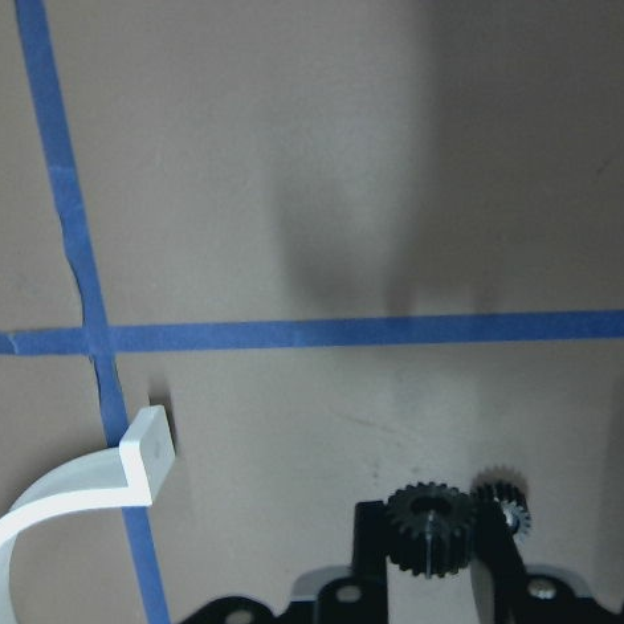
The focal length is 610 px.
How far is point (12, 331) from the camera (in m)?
0.214
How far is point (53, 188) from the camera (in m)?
0.199
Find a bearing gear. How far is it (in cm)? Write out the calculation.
Location: (431, 516)
Edges: (391, 532), (472, 527)
Size in the image = √((472 − 391)² + (532 − 527)²) = 81 px
Physical size ≈ 1.8 cm
Distance = focal length × physical size ÷ size in the image = 610 × 1.8 ÷ 81 = 13.6 cm
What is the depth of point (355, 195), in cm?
19.5
